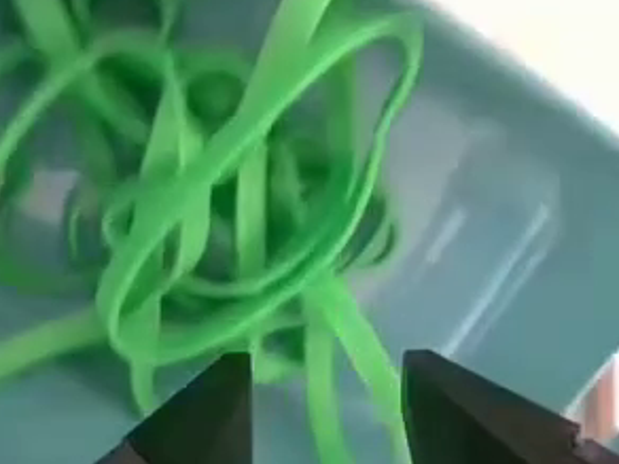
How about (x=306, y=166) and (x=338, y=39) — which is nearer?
(x=338, y=39)

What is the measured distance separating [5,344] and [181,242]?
0.132 ft

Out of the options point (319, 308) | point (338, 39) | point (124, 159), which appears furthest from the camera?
point (319, 308)

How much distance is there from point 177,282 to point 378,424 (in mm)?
77

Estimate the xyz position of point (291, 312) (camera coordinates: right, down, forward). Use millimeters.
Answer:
(-4, 18, 155)

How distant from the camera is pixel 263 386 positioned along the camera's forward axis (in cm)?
16.8

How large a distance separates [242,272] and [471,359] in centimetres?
7.8

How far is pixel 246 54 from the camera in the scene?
0.465 feet

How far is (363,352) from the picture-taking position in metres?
0.160

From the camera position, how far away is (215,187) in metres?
0.128

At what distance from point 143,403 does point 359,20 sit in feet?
0.280

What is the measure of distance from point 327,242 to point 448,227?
4.5cm

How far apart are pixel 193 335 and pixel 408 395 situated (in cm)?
5.2

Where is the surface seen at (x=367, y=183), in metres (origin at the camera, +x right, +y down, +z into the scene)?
(0.011, -0.010, 0.140)

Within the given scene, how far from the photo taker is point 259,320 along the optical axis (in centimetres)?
14.7

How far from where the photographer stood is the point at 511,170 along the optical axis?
171mm

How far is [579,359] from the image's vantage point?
0.533 ft

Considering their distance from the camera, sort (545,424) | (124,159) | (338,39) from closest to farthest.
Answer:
(545,424)
(338,39)
(124,159)

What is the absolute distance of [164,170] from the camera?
0.399 feet

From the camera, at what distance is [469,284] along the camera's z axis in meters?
0.181

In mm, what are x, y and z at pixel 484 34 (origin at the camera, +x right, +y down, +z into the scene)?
(38, -44, 158)

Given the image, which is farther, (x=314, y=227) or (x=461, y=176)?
(x=461, y=176)

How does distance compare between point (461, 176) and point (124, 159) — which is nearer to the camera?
point (124, 159)
